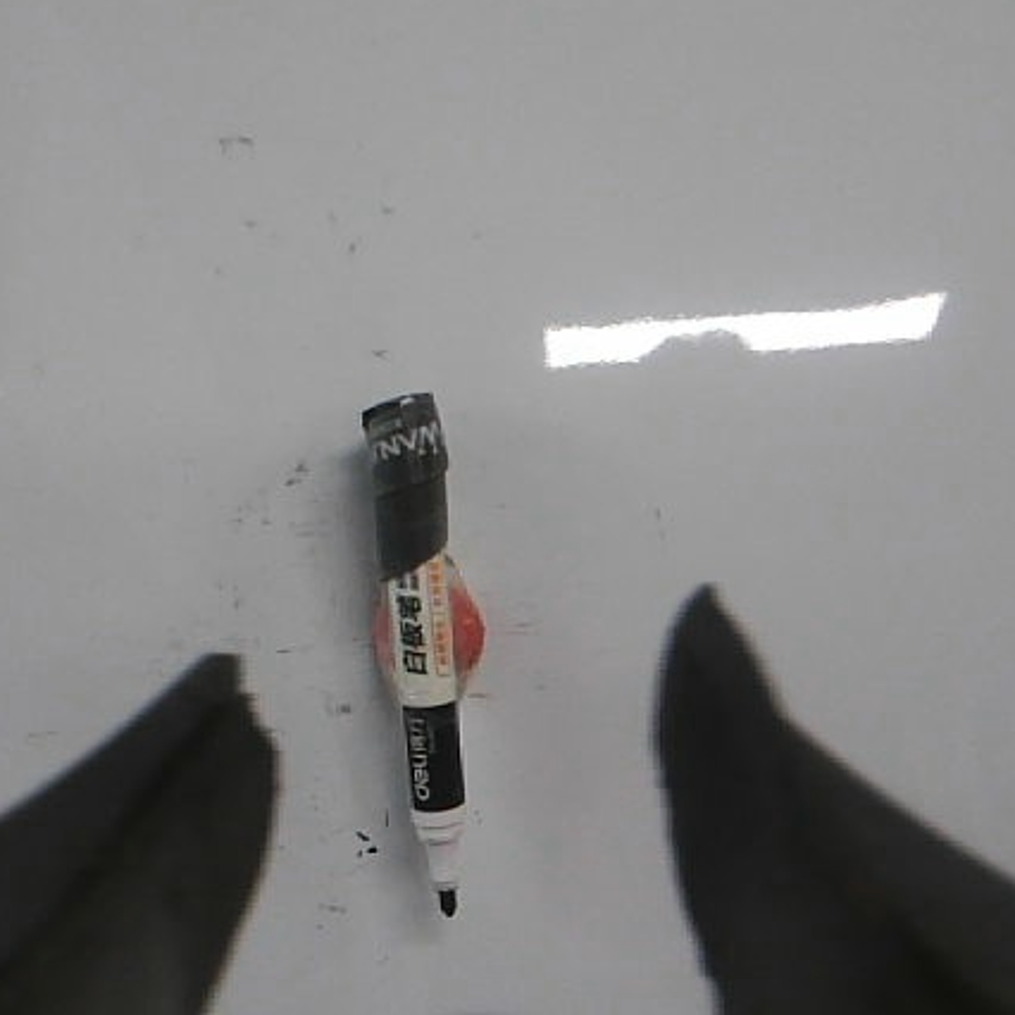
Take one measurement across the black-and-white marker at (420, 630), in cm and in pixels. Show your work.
True span ≈ 14.2 cm
Edge pixels: (401, 397), (443, 910)
Span in pixels = √((443 - 401)² + (910 - 397)²) = 515 px
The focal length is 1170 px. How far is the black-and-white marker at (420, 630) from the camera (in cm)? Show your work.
Depth = focal length · true span / span in pixels = 1170 · 14.2 / 515 = 32.3 cm
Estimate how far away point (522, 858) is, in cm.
33.6
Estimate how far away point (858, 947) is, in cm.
7.7
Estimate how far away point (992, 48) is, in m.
0.321
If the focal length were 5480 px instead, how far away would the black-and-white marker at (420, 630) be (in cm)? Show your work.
Depth = focal length · true span / span in pixels = 5480 · 14.2 / 515 = 151.1 cm
